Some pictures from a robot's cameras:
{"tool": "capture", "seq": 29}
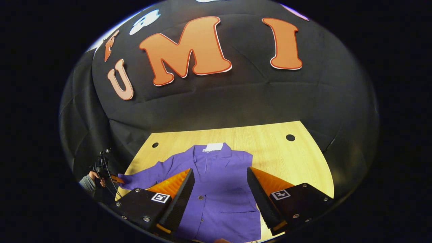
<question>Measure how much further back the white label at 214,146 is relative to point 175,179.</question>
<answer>0.438 metres</answer>
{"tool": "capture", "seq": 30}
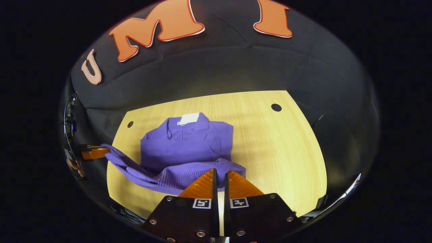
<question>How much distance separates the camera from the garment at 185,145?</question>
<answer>0.400 metres</answer>
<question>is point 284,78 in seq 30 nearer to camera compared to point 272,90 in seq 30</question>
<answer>yes</answer>
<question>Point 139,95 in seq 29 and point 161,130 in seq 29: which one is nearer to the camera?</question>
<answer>point 139,95 in seq 29</answer>
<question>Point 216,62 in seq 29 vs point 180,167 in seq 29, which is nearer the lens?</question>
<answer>point 216,62 in seq 29</answer>
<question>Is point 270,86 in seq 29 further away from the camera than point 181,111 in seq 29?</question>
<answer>no</answer>
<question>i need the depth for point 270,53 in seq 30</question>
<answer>0.294 metres</answer>
